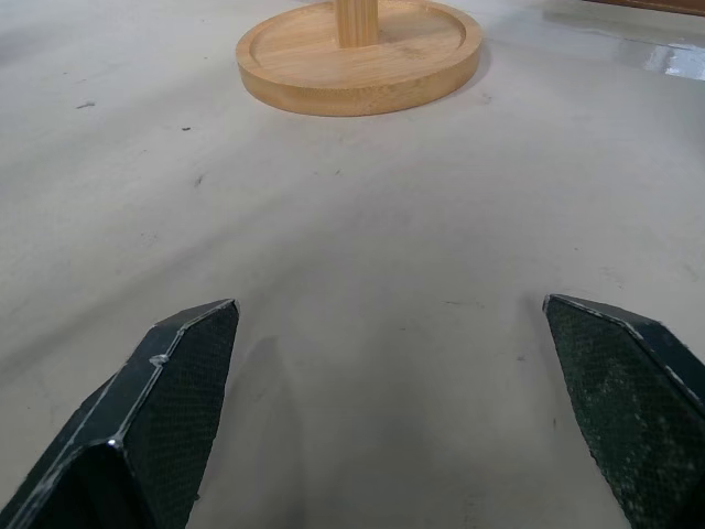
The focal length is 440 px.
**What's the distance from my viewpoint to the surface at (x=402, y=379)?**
The surface at (x=402, y=379) sits about 10.1 centimeters away.

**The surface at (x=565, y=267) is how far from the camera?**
Maybe 12.1 centimeters.

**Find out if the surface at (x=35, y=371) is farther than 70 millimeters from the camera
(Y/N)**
Y

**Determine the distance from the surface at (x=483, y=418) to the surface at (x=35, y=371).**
That's roughly 11.0 centimeters.

